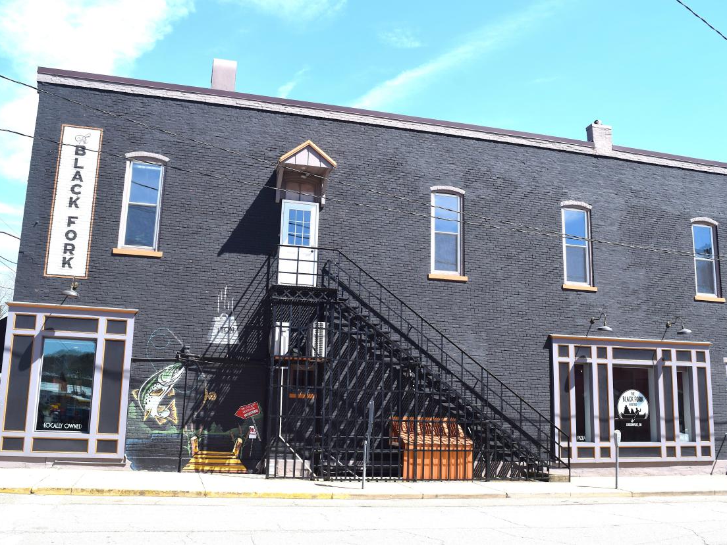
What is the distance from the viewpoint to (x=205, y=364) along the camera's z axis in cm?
1448

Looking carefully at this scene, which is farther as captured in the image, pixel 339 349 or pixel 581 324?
pixel 581 324

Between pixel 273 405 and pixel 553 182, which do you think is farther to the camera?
pixel 553 182

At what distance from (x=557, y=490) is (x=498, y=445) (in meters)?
2.10

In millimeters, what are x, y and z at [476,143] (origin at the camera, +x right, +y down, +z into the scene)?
(2965, -3381, 17390)

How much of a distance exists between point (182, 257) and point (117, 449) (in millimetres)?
4287

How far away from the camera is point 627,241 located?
18.3 meters

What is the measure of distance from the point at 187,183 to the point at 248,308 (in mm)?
3212

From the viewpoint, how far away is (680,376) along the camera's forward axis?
18210 millimetres

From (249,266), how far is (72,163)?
4522 millimetres

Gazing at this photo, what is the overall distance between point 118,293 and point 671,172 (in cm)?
1539

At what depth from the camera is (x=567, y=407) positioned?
54.9ft

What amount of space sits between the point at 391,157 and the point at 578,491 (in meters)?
8.81

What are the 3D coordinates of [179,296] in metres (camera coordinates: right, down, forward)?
(-4.09, 0.53, 14.62)

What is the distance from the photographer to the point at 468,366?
16291 millimetres

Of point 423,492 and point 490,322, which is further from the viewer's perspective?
point 490,322

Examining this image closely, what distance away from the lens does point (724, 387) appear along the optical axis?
60.4 ft

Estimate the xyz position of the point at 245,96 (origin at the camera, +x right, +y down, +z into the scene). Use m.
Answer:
(-2.80, -4.20, 15.71)

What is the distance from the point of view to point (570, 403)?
1675 centimetres

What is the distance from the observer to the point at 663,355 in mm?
17842

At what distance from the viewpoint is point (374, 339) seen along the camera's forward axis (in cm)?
1473
